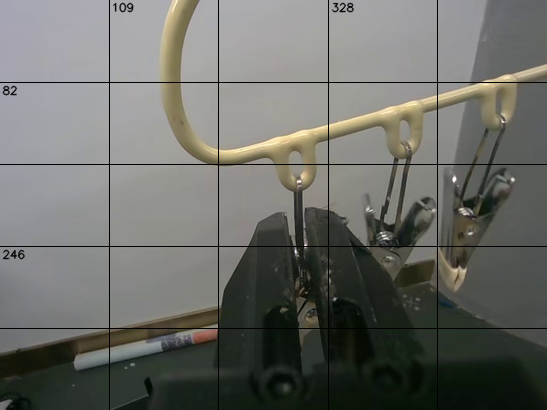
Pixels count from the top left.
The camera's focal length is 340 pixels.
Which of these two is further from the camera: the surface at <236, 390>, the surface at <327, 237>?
surface at <327, 237>
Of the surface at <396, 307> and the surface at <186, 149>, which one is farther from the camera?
surface at <186, 149>
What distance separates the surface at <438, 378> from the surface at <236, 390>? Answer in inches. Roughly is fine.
1
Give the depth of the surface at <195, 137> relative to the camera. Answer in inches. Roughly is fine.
4
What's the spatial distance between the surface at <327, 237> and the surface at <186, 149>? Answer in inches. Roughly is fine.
2
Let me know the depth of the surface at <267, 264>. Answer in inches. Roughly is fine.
3
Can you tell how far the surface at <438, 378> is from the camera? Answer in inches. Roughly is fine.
2
